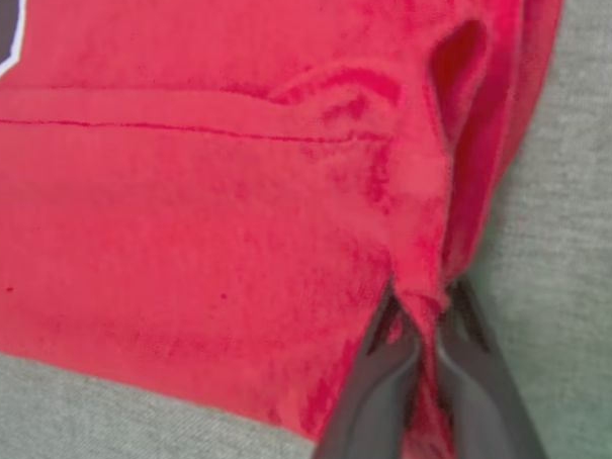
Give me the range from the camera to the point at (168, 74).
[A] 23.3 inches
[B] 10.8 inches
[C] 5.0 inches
[C]
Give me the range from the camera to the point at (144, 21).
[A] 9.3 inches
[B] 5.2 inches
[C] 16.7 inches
[B]
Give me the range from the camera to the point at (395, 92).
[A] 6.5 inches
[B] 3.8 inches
[B]
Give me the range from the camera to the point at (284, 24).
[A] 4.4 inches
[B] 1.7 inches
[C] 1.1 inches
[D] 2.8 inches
[A]
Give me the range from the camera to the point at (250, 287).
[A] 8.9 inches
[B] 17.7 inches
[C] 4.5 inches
[C]
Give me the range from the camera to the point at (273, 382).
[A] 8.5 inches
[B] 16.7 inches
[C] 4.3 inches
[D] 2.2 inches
[C]
